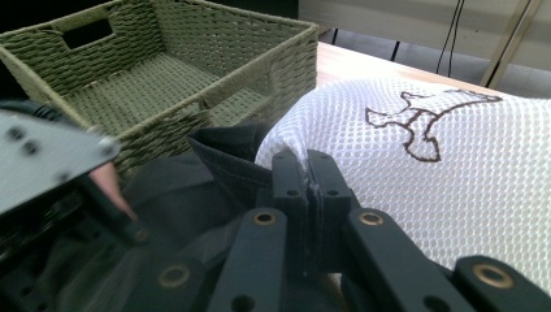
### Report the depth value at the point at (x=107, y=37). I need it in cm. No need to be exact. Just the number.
48

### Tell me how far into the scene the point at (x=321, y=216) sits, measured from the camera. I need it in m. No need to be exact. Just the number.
0.08

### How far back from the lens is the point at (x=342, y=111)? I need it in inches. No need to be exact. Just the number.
6

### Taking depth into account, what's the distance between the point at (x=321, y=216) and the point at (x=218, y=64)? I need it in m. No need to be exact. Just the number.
0.44

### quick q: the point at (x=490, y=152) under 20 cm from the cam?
Yes

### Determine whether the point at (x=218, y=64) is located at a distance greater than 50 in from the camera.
No

